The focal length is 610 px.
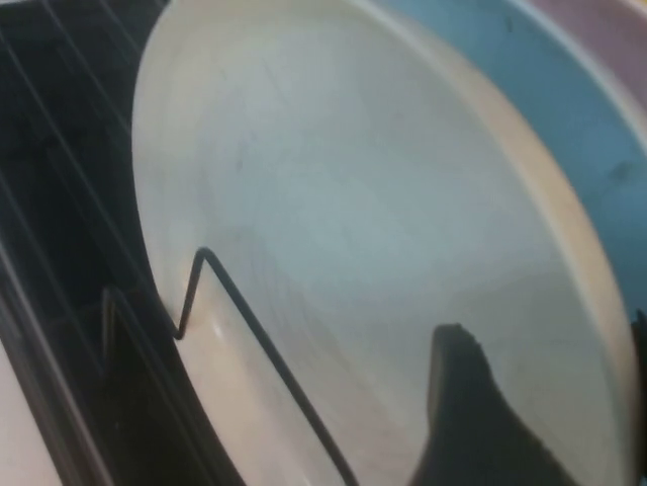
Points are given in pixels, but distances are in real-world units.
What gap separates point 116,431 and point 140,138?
0.108m

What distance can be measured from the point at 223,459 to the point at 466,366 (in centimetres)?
15.9

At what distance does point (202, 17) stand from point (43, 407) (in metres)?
0.166

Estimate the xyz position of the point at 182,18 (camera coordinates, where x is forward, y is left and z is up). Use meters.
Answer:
(0.161, 0.035, 0.061)

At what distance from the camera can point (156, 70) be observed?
7.05 inches

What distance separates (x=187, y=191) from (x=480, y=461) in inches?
6.35

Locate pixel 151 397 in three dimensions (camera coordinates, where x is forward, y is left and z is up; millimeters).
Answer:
(236, 63, -57)

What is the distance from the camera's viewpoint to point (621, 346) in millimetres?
106

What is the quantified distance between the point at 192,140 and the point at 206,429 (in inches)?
4.38

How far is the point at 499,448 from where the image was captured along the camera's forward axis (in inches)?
2.83

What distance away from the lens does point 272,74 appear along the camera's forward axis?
0.155m

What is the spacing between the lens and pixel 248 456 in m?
0.223

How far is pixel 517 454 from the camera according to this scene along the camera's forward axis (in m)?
0.070

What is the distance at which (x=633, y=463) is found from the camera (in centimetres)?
10.9

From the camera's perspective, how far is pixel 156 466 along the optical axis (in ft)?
0.736

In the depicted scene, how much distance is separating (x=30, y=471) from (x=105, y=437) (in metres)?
0.039

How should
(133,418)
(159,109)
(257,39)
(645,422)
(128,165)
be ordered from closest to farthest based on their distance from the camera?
(645,422) < (257,39) < (159,109) < (133,418) < (128,165)

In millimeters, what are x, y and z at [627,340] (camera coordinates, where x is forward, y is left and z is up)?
(108, -54, -16)

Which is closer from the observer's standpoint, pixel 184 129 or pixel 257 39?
pixel 257 39

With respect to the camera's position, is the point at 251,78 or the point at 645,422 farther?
the point at 251,78

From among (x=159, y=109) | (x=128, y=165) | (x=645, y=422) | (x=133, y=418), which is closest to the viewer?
(x=645, y=422)

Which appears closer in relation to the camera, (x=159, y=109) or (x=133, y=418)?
(x=159, y=109)

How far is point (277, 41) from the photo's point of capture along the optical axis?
0.146m
